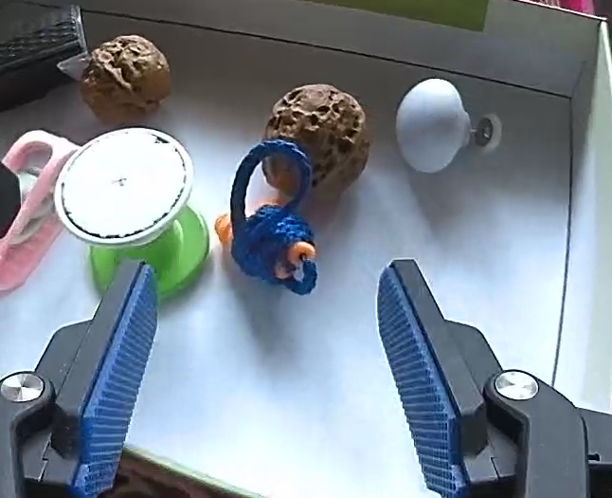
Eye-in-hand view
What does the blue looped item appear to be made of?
It appears to be made of braided or knitted cord.
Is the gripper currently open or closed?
The gripper is open.
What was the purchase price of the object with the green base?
The photo cannot show that.
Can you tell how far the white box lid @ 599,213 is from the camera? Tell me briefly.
Somewhere near 13.2 cm.
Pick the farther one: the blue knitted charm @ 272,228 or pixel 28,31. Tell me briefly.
My answer is pixel 28,31.
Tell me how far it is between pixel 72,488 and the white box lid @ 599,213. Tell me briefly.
roughly 12.7 cm
